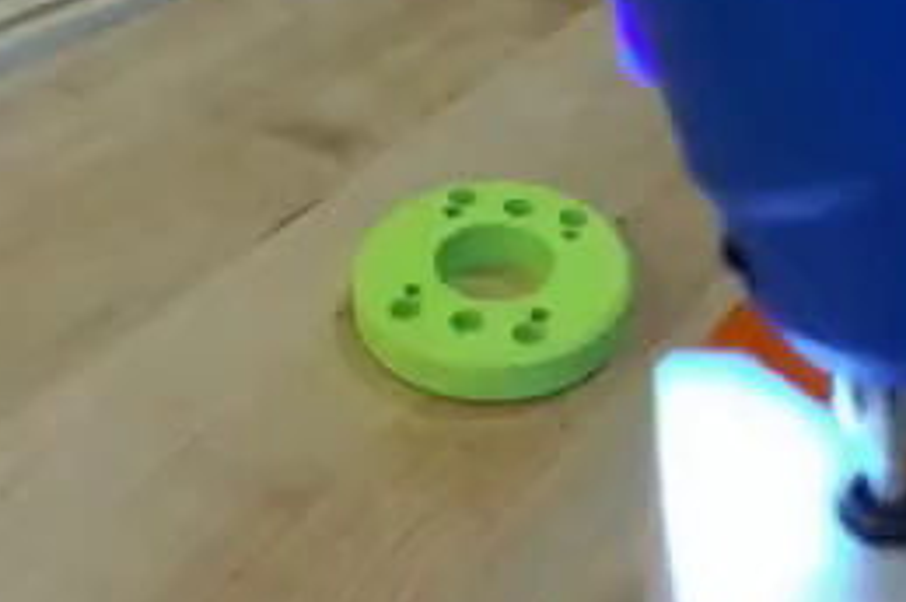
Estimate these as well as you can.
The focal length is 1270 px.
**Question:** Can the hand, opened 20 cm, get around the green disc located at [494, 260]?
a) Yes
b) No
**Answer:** a

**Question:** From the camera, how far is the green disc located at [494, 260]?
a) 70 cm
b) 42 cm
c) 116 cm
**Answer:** b

